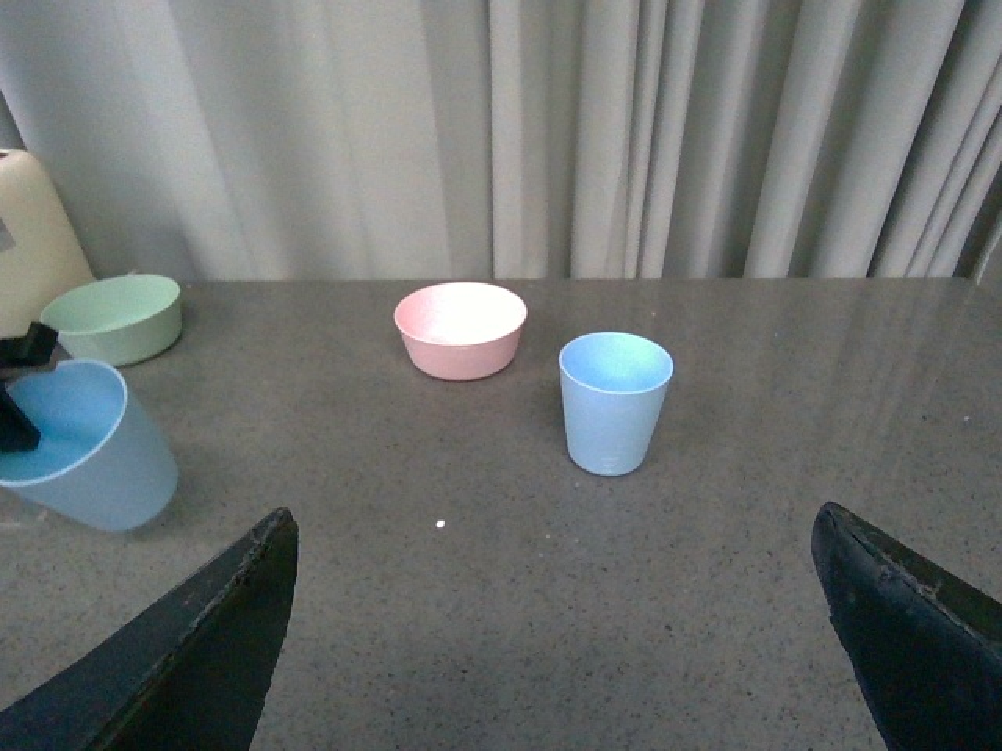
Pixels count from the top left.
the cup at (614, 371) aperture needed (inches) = 2.6
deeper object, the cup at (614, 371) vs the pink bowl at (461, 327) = pink bowl
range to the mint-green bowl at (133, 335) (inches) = 23.1
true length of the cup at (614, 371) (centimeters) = 10.6
